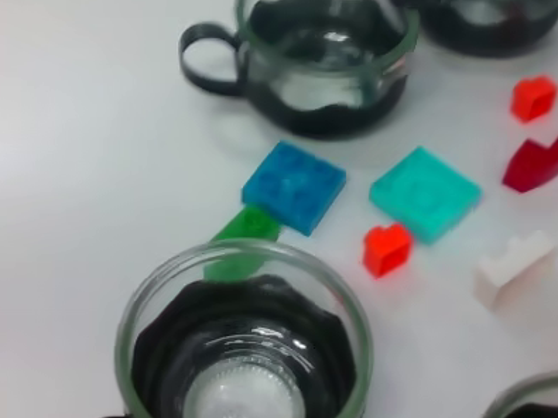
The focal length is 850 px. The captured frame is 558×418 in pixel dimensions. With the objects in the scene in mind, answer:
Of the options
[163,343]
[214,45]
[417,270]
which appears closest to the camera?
[163,343]

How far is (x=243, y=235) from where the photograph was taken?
1.067 feet

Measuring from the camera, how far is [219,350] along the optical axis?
0.295 meters

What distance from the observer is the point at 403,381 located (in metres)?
0.300

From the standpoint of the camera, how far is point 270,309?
0.290 meters

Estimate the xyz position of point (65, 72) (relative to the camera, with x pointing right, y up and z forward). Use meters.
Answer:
(-0.096, 0.062, 0.386)

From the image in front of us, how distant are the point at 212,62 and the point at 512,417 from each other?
21.1 cm

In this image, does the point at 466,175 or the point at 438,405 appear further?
the point at 466,175

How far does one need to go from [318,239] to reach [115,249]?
0.079m

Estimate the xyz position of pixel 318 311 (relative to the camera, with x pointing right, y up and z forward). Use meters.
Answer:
(0.013, -0.033, 0.281)

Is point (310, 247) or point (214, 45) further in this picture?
point (214, 45)

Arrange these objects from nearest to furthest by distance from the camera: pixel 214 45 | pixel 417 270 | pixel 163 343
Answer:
1. pixel 163 343
2. pixel 417 270
3. pixel 214 45

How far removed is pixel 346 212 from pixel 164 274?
99mm

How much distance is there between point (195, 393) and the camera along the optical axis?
0.954 feet

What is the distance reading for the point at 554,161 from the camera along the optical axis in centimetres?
34.7

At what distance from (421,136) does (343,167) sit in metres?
0.039

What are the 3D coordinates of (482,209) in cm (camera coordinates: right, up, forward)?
(8.2, 0.0, 34.8)

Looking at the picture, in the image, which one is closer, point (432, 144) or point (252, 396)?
point (252, 396)

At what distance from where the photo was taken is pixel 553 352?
0.310 metres

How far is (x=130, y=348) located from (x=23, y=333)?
0.064 metres

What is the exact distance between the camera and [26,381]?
0.967 ft

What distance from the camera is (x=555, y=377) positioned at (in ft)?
0.885

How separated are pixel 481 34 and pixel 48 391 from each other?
239mm
